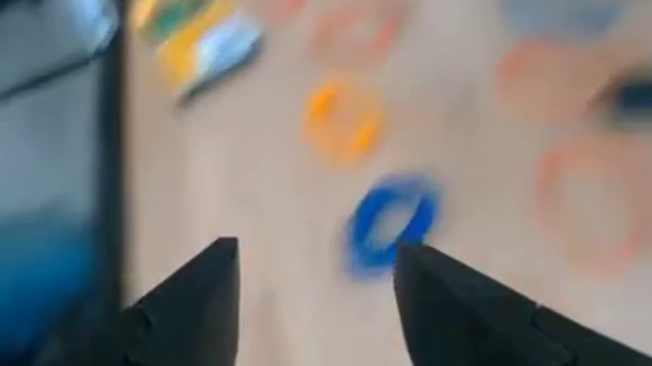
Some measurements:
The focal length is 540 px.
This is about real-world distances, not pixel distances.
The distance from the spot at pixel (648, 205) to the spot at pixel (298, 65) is 22.7 centimetres.
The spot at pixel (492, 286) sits 8.6 centimetres from the camera.
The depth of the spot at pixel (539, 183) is 30.1 centimetres.
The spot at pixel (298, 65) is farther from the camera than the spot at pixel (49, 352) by 11.2 centimetres.
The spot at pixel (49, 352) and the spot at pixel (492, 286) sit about 26.5 centimetres from each other.
